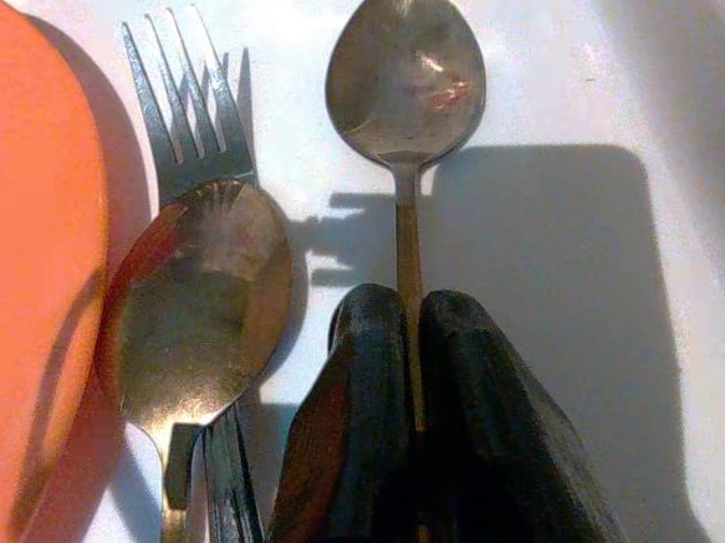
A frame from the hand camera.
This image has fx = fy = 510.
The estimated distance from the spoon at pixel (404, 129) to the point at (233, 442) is 8.0cm.
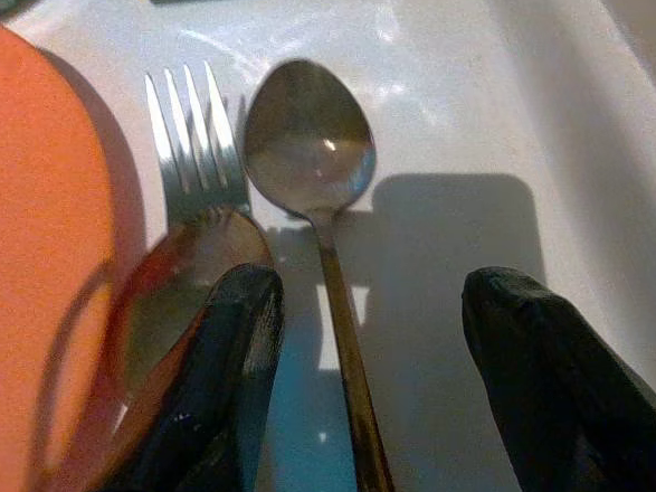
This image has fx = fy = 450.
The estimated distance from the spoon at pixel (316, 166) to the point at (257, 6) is 8.7cm.
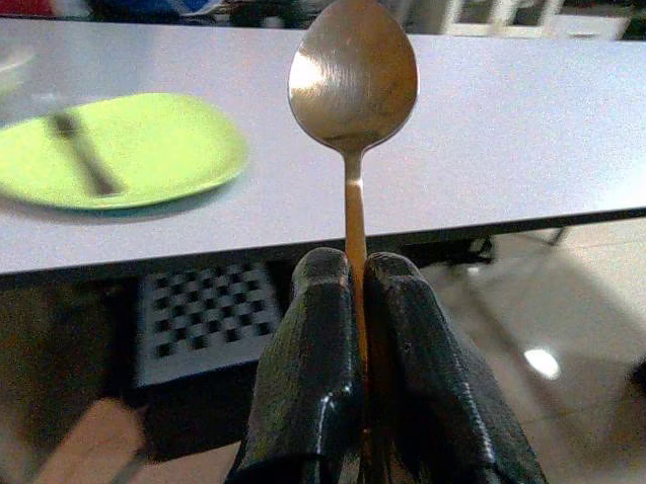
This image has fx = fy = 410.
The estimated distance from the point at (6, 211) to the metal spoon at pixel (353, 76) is 26.6cm.
